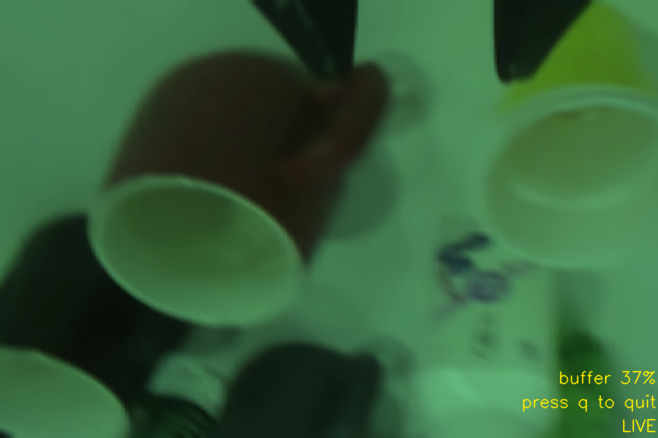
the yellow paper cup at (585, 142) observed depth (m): 0.28
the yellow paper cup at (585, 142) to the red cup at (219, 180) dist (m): 0.13
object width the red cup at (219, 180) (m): 0.08
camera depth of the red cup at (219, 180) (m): 0.26
